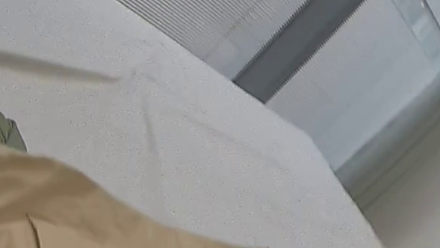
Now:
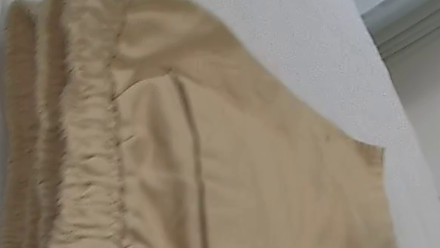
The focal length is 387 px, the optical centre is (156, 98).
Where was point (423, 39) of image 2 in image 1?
[408, 172]
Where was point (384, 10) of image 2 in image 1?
[369, 151]
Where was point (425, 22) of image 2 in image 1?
[410, 152]
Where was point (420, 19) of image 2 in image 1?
[405, 150]
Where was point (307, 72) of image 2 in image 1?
out of view
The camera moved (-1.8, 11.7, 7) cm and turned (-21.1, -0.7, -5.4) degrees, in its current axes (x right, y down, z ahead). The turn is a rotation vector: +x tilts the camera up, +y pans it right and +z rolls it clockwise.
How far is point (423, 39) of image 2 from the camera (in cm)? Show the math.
In image 1: (408, 172)
Lens distortion: too large to triangulate
Depth ≈ 170.8 cm
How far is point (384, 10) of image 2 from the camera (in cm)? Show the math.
In image 1: (369, 151)
Lens distortion: too large to triangulate
Depth ≈ 160.3 cm
